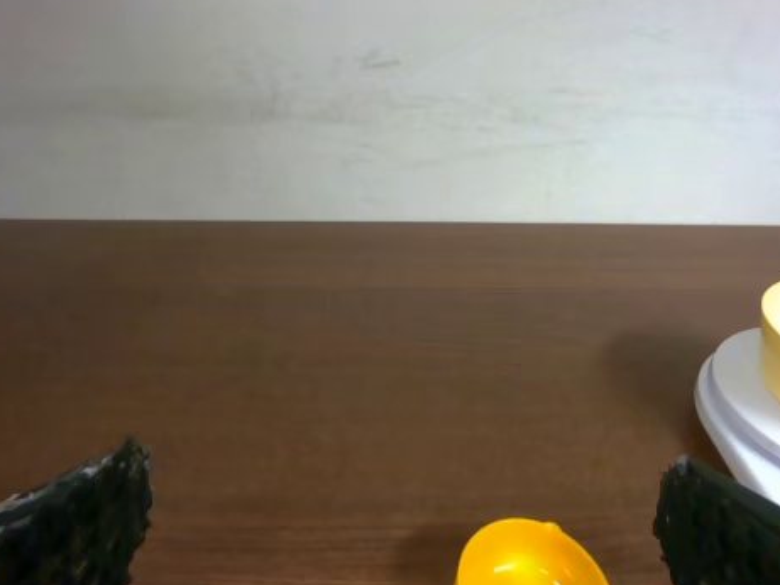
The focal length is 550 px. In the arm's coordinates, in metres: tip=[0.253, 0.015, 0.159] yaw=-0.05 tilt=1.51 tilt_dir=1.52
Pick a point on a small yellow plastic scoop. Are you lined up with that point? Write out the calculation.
Small yellow plastic scoop: pixel (523, 558)
Where the gripper would land if lowered vertically: below the picture
Offset right in the picture ≈ 0.049 m
Offset up in the picture ≈ 0.090 m
Picture right, in the arm's axes = (cos(yaw), sin(yaw)) = (cos(-0.05), sin(-0.05)) = (0.999, -0.050)
Picture up, in the arm's axes = (-sin(yaw), cos(yaw)) = (0.050, 0.999)
Move = offset right × picture right + offset up × picture up = 0.049 × (0.999, -0.050) + 0.090 × (0.050, 0.999) = (0.053, 0.087) m
New position = tip + move = (0.253, 0.015) + (0.053, 0.087) = (0.306, 0.102) m
Length of the move = √(0.053² + 0.087²) = 0.102 m
Lined up (within 0.02 m)? 0.102 ≥ 0.02, so no
